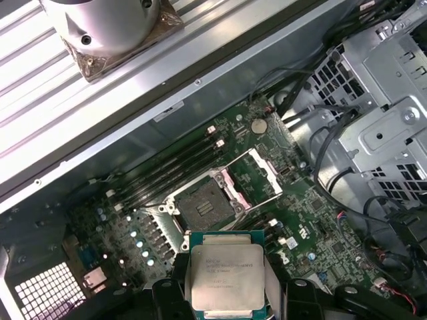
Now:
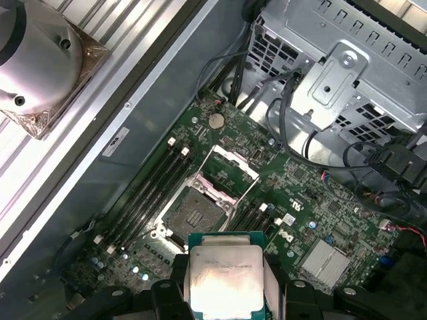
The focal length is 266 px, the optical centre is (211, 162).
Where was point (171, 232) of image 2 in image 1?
[178, 212]
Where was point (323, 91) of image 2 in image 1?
[375, 136]
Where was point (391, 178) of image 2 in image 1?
[406, 242]
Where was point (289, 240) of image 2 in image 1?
[285, 262]
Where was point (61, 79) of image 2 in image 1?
[129, 34]
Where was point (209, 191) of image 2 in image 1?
[228, 188]
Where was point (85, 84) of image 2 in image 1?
[149, 46]
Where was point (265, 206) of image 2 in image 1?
[275, 222]
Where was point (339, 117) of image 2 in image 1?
[377, 166]
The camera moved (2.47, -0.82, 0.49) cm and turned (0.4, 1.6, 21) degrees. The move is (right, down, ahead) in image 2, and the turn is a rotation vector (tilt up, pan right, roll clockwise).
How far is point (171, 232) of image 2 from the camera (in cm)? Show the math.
In image 1: (178, 212)
Lens distortion: small
Corrected for the turn = (178, 212) rotated by (-0.4, -1.6, -21) degrees = (191, 224)
Disparity in x = 191 − 171 = 20 px
Pixels from centre = 191 − 211 = -20 px
Depth = (focal length × move right − pixels from centre × move ahead) / disparity = (266 × 2.47 − (-20) × 0.49) / 20 = (657.02 − (-9.8)) / 20 = 666.82 / 20 = 33.3 cm
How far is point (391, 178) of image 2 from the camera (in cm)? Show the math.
In image 1: (406, 242)
Lens distortion: small
Corrected for the turn = (406, 242) rotated by (-0.4, -1.6, -21) degrees = (411, 170)
Disparity in x = 411 − 391 = 20 px
Pixels from centre = 411 − 211 = 200 px
Depth = (focal length × move right − pixels from centre × move ahead) / disparity = (266 × 2.47 − 200 × 0.49) / 20 = (657.02 − 98) / 20 = 559.02 / 20 = 28.0 cm
